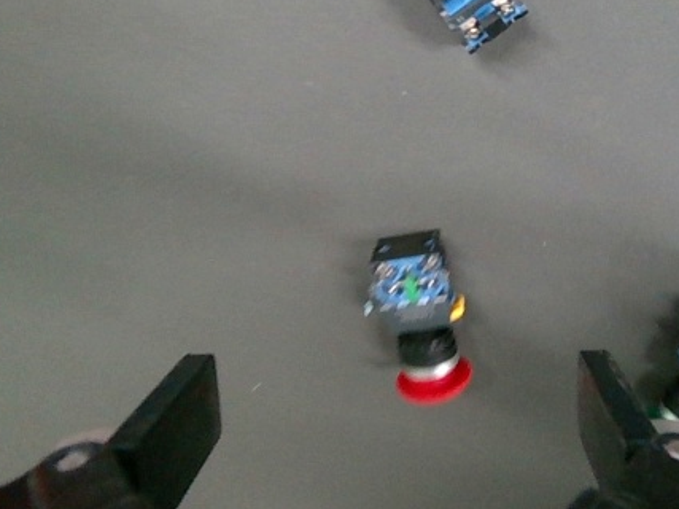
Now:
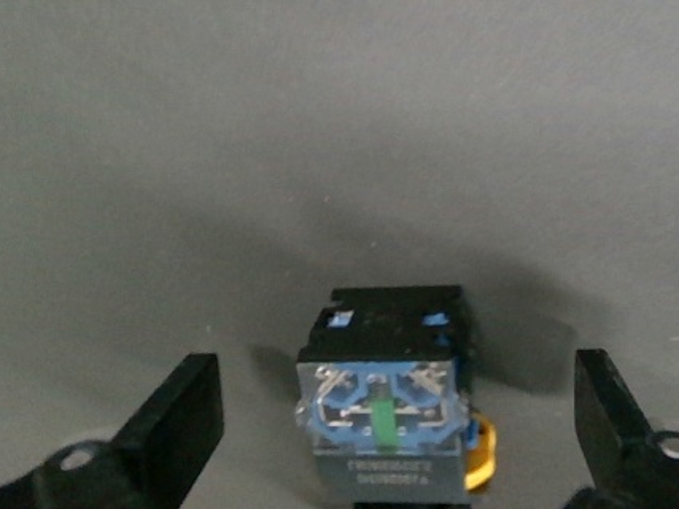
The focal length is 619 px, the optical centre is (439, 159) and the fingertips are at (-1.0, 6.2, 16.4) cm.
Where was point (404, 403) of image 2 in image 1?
[420, 276]
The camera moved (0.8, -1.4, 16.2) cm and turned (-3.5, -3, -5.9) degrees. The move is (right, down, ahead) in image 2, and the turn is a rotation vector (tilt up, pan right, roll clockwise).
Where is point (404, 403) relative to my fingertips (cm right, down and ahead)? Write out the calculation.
Same point in image 1: (420, 276)
Lens distortion: small
Corrected for the turn = (420, 276) rotated by (3.5, 3, 5.9) degrees = (443, 236)
Disparity in y = 236 - 403 = -167 px
Pixels from centre = 236 - 159 = 77 px
Depth = (focal length * move down - pixels from centre * move ahead) / disparity = (619 * (-1.4) - 77 * 16.2) / (-167) = (-866.6 - 1247.4) / (-167) = -2114 / (-167) = 12.7 cm
Right of the camera = (x - centre x) * depth / focal length = (404 - 439) * 12.7 / 619 = -0.7 cm
Down from the camera = (y - centre y) * depth / focal length = (403 - 159) * 12.7 / 619 = 5.0 cm
Offset = (right, down, depth) - fingertips = (-0.7, 5.0, 12.7) - (-1.0, 6.2, 16.4) = (0.3, -1.2, -3.7) cm
If I closed now, would that point be between the fingertips? maybe
